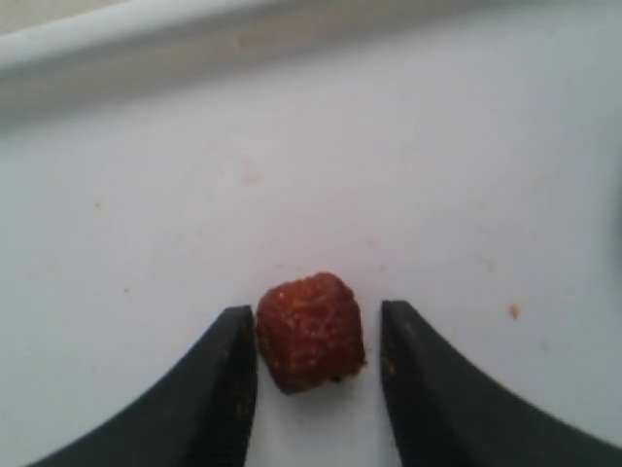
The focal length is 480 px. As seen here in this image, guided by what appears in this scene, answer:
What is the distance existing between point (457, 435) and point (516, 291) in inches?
2.60

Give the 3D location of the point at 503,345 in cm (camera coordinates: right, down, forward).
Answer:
(5.0, 3.5, 12.5)

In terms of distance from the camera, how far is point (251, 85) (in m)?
0.11

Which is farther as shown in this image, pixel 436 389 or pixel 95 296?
pixel 95 296

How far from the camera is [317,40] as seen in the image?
105 mm

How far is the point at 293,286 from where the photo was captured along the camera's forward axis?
0.10 meters

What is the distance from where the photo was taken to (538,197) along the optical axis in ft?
0.37

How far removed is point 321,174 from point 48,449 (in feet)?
0.36

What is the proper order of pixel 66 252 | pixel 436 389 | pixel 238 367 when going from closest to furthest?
1. pixel 436 389
2. pixel 238 367
3. pixel 66 252

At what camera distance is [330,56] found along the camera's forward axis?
0.11 m

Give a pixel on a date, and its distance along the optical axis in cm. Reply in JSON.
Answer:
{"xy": [311, 334], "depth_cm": 9.6}

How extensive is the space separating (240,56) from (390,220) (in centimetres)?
5.1

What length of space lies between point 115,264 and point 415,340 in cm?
7.6

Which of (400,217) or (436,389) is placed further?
(400,217)

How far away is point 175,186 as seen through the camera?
11.6 cm

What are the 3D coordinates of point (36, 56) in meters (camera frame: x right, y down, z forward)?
(-0.060, -0.034, 0.106)

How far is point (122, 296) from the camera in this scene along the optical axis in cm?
12.4

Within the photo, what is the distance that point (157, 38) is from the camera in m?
0.10
